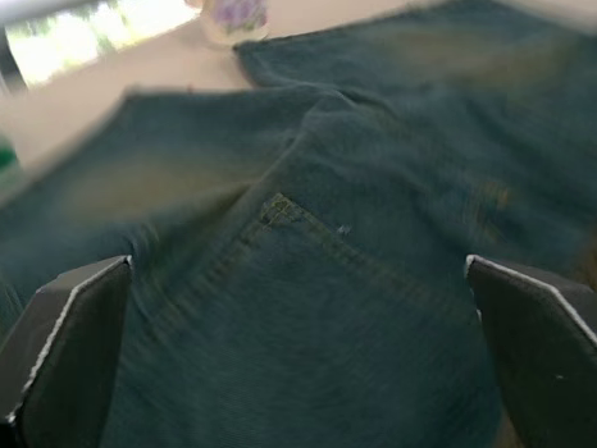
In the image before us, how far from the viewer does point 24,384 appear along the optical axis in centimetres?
5.8

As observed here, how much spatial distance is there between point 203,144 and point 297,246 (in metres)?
0.141

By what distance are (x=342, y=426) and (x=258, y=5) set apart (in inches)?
15.17

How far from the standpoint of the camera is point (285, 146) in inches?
13.07

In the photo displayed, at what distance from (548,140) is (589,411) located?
25.5cm

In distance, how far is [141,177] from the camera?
341mm

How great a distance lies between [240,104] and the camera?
38.5cm

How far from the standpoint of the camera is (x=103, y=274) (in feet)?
0.277

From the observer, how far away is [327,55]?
1.418 feet

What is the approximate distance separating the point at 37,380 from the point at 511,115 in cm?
31.4

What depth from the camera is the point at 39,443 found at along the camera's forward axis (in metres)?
0.059

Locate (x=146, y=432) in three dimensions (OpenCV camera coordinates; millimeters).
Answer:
(-58, 80, 188)

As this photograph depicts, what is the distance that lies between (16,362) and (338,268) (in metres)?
0.189

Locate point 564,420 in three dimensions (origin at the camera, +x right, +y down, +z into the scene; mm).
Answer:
(38, 28, 74)

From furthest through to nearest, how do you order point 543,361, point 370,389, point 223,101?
point 223,101 → point 370,389 → point 543,361

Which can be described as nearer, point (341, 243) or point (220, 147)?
point (341, 243)

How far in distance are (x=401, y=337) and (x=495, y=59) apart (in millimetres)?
261

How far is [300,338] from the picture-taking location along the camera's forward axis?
0.215 meters

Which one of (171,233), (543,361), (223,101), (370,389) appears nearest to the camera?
(543,361)

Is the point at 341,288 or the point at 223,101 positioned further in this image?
the point at 223,101

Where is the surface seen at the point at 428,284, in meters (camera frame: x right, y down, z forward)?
(0.057, 0.027, 0.229)

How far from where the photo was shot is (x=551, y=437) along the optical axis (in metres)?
0.077

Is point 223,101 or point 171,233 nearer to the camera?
point 171,233
